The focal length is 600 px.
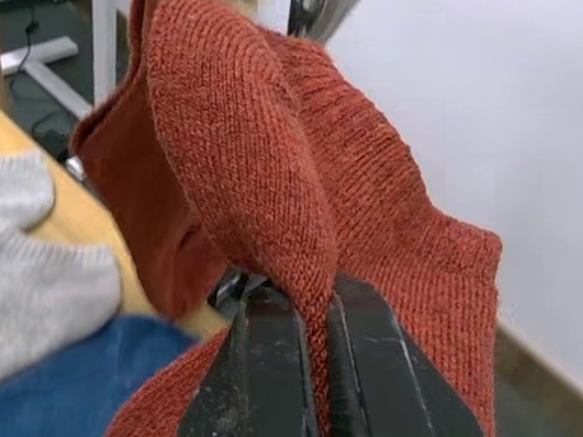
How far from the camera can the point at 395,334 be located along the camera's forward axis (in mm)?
77

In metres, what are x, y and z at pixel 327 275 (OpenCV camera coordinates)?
(0.006, 0.009, 0.091)

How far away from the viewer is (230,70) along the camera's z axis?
0.336 feet

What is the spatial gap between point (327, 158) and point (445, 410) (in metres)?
0.07

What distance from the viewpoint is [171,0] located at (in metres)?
0.11

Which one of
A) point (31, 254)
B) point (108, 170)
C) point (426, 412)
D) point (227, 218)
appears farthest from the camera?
point (31, 254)

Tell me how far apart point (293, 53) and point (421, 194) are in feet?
0.14

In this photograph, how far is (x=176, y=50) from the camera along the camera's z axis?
0.10m

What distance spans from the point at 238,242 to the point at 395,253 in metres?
0.04

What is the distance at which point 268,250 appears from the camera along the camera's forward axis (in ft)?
0.31

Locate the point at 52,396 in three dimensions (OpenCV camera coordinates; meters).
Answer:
(-0.118, 0.088, 0.281)

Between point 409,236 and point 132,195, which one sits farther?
point 132,195

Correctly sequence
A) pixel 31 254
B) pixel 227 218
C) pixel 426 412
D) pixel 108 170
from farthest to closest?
pixel 31 254
pixel 108 170
pixel 227 218
pixel 426 412

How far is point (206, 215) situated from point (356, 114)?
0.144 ft

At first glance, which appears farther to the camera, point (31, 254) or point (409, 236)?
point (31, 254)

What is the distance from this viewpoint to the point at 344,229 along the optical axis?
11.8cm

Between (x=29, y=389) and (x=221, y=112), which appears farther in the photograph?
(x=29, y=389)

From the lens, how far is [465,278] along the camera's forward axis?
0.404ft

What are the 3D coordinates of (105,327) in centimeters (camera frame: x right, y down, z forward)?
(-10.1, 5.9, 31.4)

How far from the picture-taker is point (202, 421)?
6.6 centimetres

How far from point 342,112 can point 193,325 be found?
230mm

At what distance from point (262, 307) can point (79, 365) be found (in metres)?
0.24

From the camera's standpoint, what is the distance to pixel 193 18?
0.11 metres
